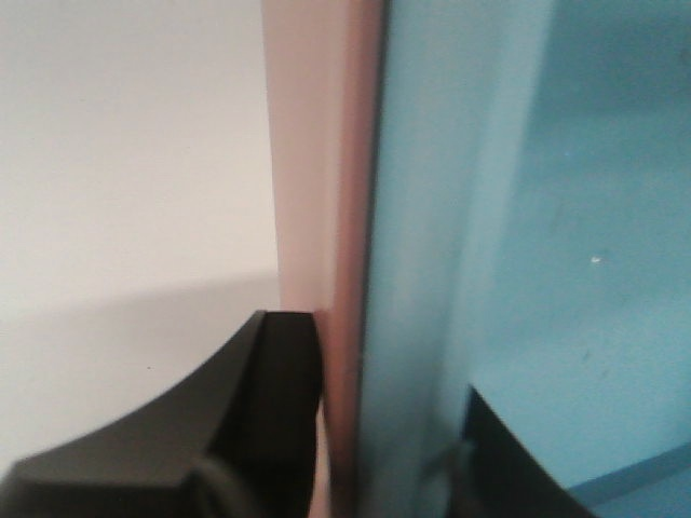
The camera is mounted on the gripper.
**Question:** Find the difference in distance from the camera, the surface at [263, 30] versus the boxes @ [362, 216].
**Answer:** 21.6 cm

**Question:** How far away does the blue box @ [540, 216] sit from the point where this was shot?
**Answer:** 18.0 cm

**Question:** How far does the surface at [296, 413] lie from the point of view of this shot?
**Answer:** 8.2 cm

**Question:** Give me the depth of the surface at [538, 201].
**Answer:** 18.2 cm

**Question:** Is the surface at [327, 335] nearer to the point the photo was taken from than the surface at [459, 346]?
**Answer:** Nope

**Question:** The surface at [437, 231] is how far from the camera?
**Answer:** 6.3 cm

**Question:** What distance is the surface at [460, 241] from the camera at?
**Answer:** 6.0 cm

